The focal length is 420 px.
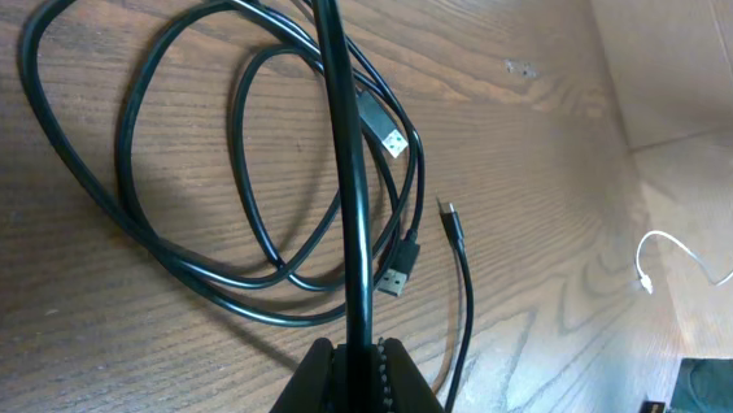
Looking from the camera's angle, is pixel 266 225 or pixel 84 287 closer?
pixel 84 287

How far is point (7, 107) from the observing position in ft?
0.40

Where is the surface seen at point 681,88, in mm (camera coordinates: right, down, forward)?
(572, -213, 772)

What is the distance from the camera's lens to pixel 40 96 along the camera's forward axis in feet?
0.42

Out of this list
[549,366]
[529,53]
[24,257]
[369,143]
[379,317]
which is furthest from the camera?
[529,53]

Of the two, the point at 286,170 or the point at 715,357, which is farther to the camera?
the point at 715,357

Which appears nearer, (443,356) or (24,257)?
(24,257)

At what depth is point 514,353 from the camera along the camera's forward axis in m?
0.31

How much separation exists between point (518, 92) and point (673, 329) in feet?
2.05

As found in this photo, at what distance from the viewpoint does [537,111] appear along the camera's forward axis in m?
0.47

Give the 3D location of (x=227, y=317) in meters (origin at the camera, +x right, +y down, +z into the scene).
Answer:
(-0.053, 0.042, 0.158)

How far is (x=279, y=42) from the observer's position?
208 millimetres

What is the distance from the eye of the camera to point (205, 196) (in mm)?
162

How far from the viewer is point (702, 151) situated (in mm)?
763

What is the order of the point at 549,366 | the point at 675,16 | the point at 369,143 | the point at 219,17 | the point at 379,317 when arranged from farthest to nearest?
the point at 675,16
the point at 549,366
the point at 369,143
the point at 379,317
the point at 219,17

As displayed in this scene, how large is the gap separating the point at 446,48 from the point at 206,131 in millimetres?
233

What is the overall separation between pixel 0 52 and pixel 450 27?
12.12 inches

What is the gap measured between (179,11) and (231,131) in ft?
0.17

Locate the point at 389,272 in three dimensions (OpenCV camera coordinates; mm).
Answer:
(12, 35, 223)

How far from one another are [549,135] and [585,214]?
0.12 m

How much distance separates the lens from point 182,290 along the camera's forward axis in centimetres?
14.8

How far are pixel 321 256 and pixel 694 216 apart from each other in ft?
2.80

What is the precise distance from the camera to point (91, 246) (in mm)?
130
